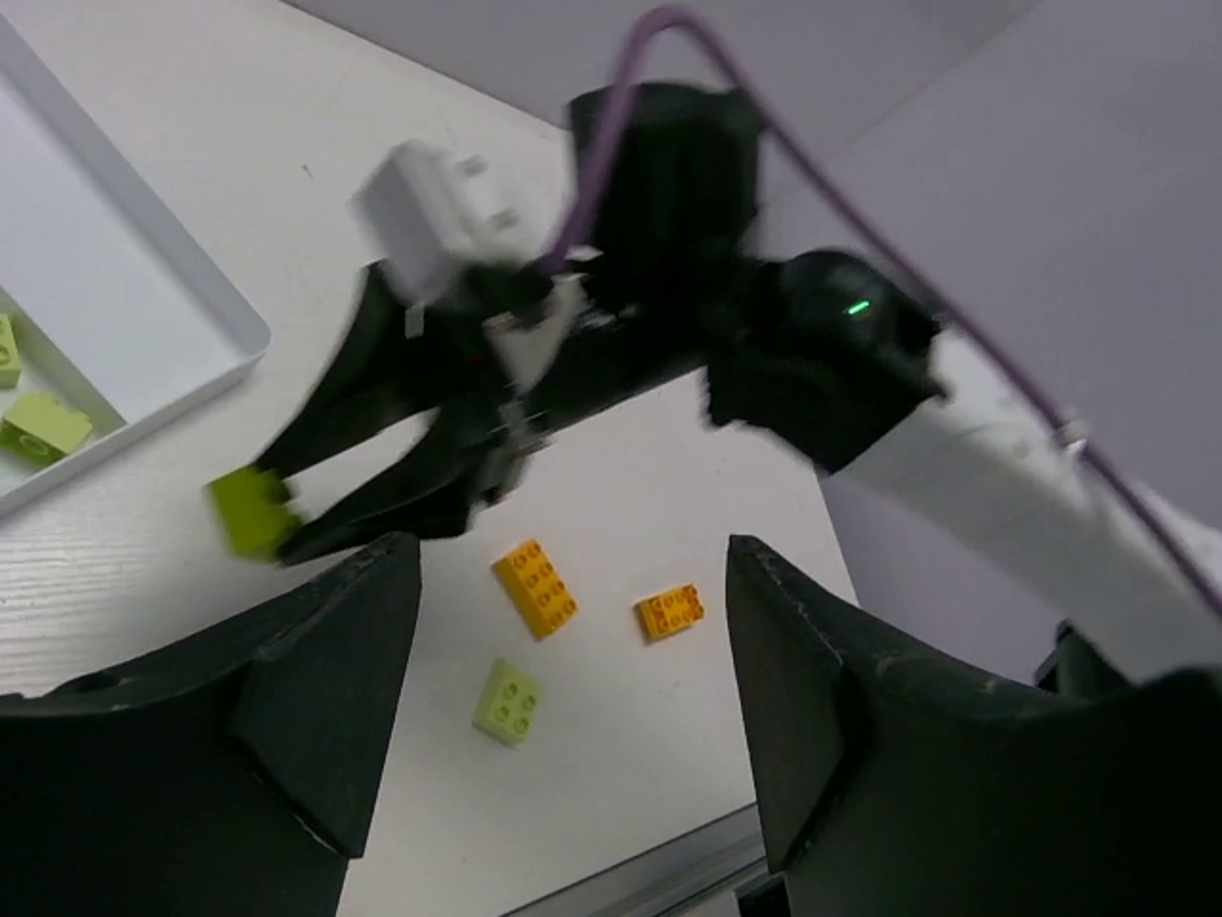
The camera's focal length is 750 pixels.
the lime green lego located at 510,692 span across = 3.6 centimeters
the white tray depth from viewpoint = 42.9 centimeters
